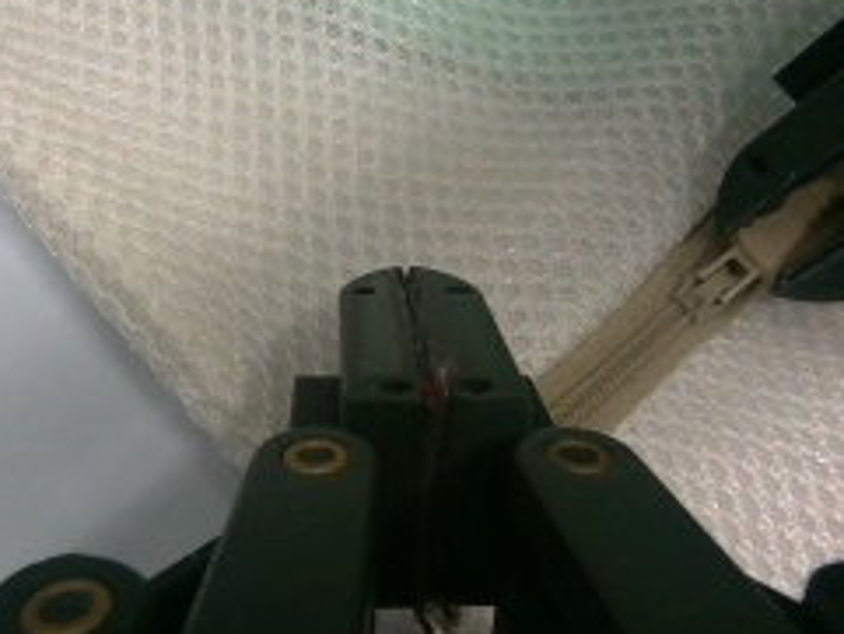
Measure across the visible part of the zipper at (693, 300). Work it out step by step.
Physical size ≈ 1.2 cm
Edges: (660, 264), (719, 329)
Apparent size = √((719 − 660)² + (329 − 264)²) = 88 px
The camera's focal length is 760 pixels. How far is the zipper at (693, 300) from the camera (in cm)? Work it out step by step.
Depth = focal length × physical size / apparent size = 760 × 1.2 / 88 = 10.4 cm
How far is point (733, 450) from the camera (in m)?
0.101
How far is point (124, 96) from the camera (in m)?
0.126
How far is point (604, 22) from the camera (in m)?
0.138
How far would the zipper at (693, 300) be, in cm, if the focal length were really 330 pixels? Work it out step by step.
Depth = focal length × physical size / apparent size = 330 × 1.2 / 88 = 4.5 cm
